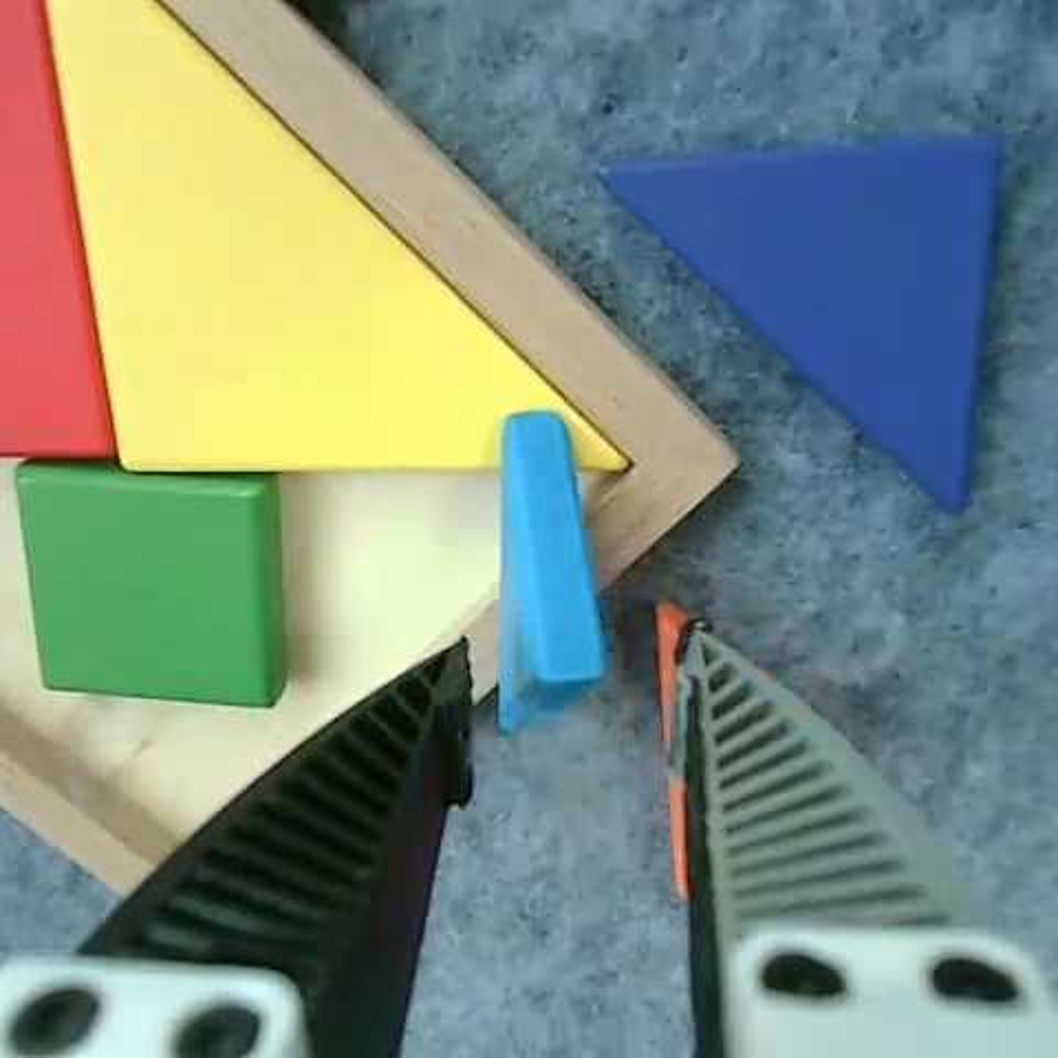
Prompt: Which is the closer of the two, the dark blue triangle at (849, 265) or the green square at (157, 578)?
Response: dark blue triangle

